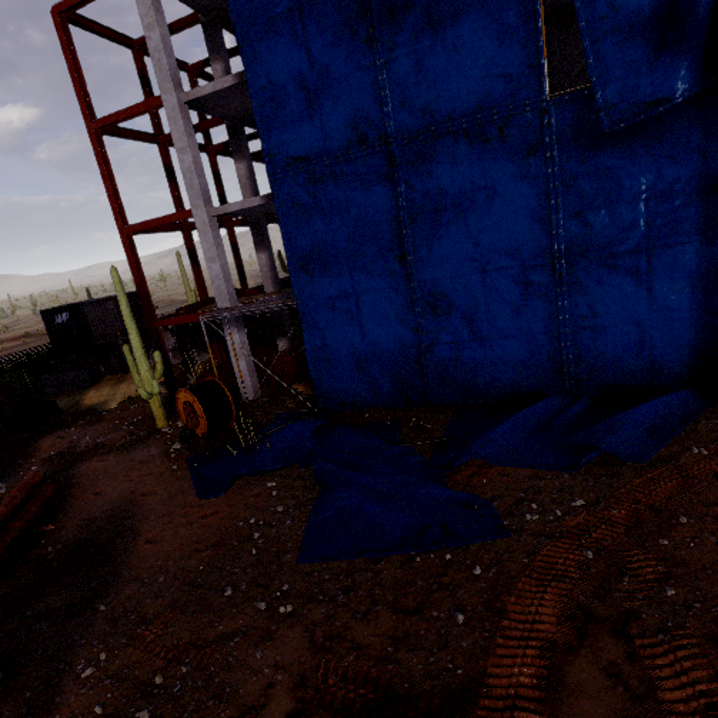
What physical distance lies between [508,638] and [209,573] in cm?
564

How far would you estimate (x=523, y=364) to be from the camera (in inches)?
539

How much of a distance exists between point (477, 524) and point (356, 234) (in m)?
8.97

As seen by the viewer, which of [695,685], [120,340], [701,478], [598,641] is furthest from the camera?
[120,340]

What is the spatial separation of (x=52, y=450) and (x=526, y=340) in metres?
18.0

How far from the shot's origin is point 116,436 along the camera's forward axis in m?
17.2

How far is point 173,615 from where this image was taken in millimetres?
7921

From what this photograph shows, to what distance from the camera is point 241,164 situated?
66.6ft

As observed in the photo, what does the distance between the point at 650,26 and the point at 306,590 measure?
13.8m

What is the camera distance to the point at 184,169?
55.2ft

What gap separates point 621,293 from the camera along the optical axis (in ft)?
40.7

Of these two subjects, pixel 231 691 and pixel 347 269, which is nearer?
pixel 231 691

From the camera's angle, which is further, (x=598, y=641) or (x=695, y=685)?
(x=598, y=641)

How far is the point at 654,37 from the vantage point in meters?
10.4

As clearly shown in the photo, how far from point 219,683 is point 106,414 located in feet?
59.0

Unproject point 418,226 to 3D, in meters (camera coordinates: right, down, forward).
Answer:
(1.70, -3.85, 13.35)

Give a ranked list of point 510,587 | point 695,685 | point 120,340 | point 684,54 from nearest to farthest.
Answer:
point 695,685, point 510,587, point 684,54, point 120,340

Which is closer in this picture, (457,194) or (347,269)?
(457,194)

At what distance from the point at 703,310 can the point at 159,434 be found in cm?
1758

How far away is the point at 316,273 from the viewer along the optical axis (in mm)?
14691

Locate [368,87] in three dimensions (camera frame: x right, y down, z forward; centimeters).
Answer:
(24, -747, 1263)

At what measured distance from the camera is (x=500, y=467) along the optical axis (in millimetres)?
10672

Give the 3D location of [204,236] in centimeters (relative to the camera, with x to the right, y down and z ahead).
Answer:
(-598, -472, 1740)
